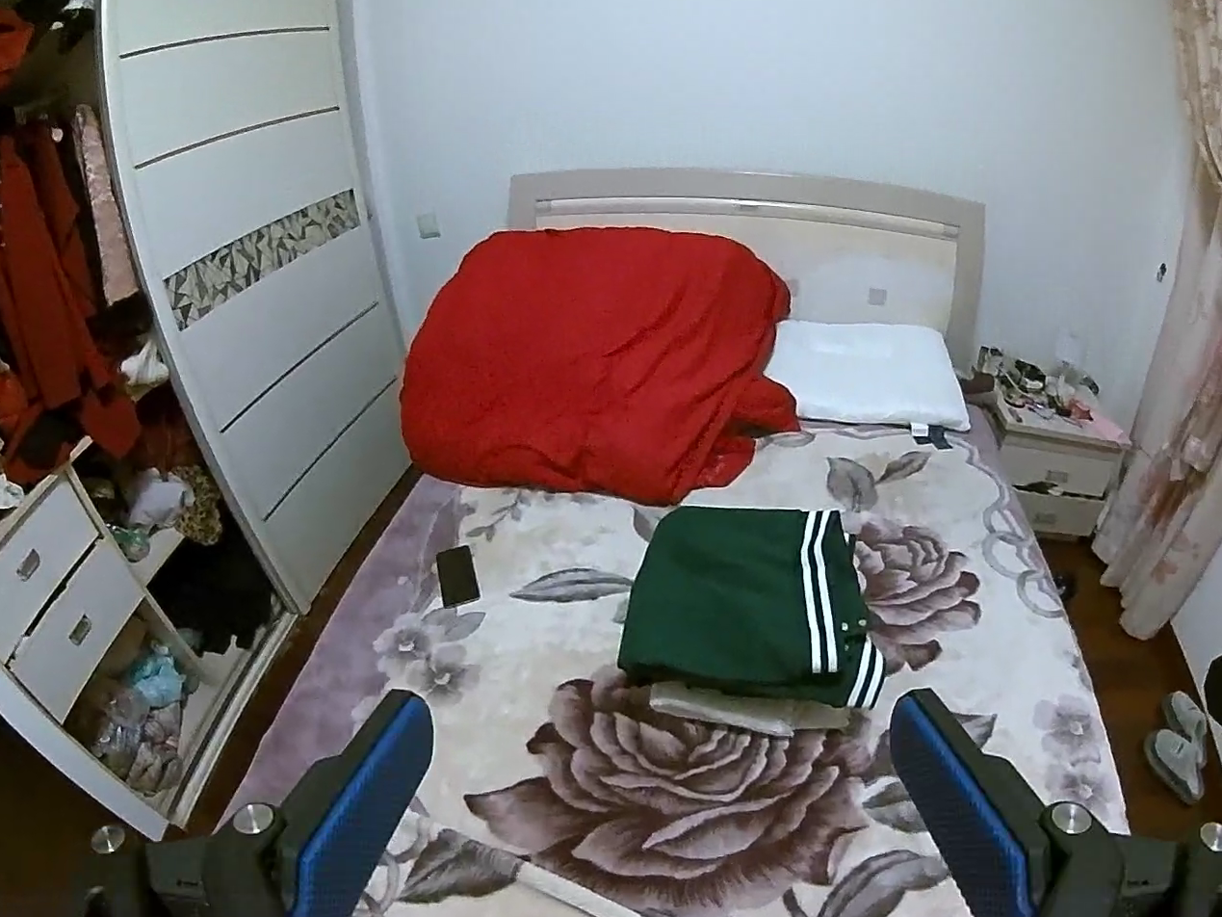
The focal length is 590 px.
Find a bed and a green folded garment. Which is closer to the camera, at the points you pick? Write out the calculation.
Bed: pixel (481, 669), depth ≈ 84.2 cm
Green folded garment: pixel (750, 607), depth ≈ 72.4 cm
Comparison: 72.4 < 84.2
Answer: green folded garment
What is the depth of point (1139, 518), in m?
1.24
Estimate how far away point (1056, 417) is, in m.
1.35
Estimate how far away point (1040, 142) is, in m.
1.09
